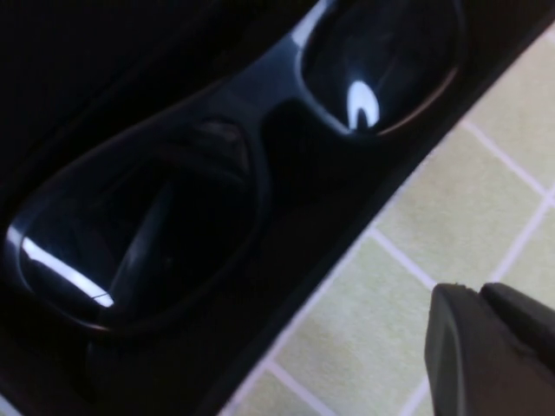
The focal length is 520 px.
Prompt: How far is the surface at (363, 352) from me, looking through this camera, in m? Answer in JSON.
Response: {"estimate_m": 0.143}

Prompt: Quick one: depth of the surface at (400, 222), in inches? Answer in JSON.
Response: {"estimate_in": 6.0}

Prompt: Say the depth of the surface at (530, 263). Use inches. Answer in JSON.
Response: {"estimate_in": 6.2}

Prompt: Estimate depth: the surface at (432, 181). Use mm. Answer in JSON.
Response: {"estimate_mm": 156}

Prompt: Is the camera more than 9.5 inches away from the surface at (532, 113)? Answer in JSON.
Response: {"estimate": false}

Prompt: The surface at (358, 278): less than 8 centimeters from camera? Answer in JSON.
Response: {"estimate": false}

